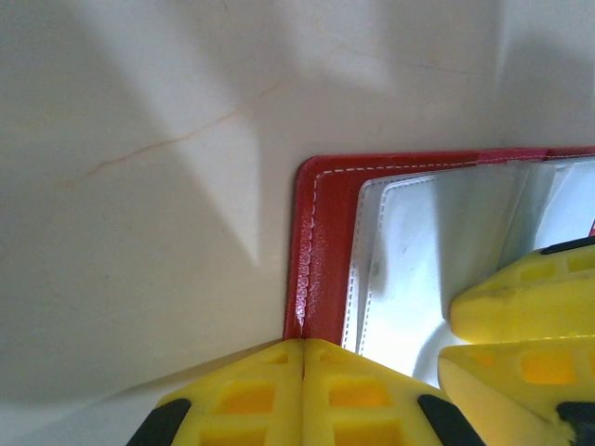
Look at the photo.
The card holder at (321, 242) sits 33 millimeters from the gripper's fingertips.
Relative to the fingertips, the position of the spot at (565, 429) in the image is lower.
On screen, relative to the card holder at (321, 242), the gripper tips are lower.
